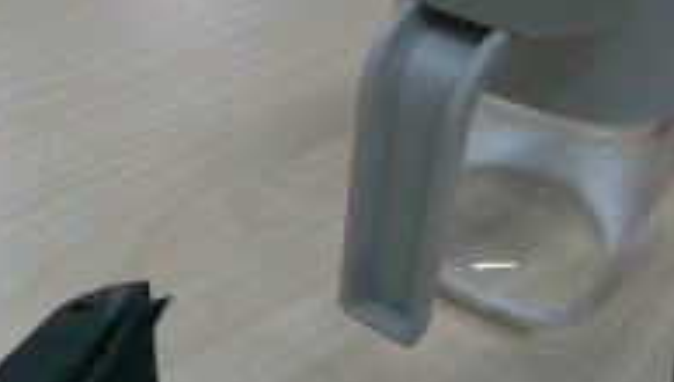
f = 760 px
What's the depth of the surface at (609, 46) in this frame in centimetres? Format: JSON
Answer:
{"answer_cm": 14.3}
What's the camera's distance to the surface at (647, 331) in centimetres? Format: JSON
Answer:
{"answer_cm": 20.1}
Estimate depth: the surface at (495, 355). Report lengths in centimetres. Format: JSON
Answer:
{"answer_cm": 19.3}
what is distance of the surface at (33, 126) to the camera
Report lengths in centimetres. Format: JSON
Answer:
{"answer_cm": 27.0}
